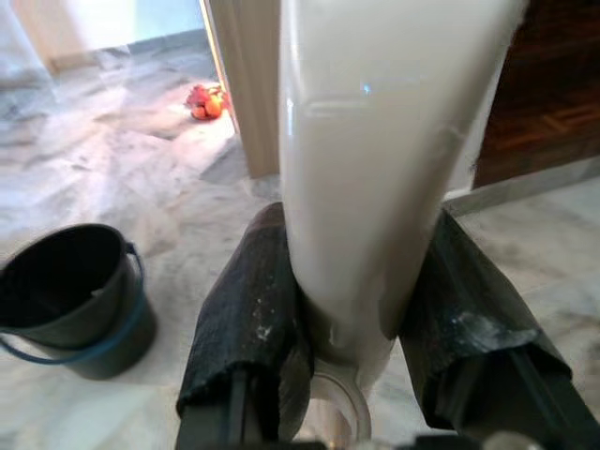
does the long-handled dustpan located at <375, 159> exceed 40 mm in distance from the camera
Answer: yes
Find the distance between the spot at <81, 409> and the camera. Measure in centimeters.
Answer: Roughly 86.7 cm.
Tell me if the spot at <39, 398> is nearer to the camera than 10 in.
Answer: no
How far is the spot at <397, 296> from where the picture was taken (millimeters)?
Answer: Around 60 mm.
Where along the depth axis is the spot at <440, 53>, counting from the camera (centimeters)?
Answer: 6.2 cm, roughly.
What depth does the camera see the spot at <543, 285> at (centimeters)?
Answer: That's 93.9 cm.
